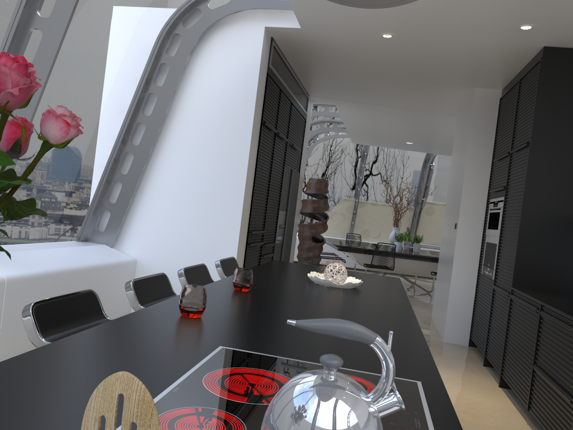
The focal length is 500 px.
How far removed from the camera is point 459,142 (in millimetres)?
6454

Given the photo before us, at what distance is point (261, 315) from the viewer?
6.22 ft

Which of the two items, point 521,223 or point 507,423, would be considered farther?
point 521,223

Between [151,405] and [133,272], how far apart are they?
4.62 m

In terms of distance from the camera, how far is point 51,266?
3613mm

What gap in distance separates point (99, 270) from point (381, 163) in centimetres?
917

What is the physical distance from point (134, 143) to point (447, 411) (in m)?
4.22

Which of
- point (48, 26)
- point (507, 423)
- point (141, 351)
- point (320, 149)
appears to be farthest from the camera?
point (320, 149)

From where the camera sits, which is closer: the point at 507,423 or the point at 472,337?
the point at 507,423

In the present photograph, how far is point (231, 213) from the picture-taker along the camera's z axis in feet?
14.9

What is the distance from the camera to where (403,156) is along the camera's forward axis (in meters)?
12.1

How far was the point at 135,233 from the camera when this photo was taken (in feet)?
15.6

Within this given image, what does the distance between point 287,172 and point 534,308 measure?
340 centimetres

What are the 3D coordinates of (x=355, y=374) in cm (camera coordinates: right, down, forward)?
(18, 42, 132)

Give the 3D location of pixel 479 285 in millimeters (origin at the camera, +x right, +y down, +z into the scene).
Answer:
(2124, 772, 5452)

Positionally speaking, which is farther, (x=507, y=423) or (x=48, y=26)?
(x=507, y=423)

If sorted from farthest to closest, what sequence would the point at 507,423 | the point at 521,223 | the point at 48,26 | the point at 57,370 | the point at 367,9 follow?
the point at 521,223 > the point at 367,9 > the point at 507,423 > the point at 48,26 > the point at 57,370

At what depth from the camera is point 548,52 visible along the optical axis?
417 centimetres

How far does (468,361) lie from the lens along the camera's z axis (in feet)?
16.1

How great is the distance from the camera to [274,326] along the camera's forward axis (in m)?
1.75

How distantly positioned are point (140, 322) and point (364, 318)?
94 centimetres

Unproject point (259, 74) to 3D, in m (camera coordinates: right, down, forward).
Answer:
(-0.24, -1.29, 4.55)

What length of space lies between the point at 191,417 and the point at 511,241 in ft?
13.5
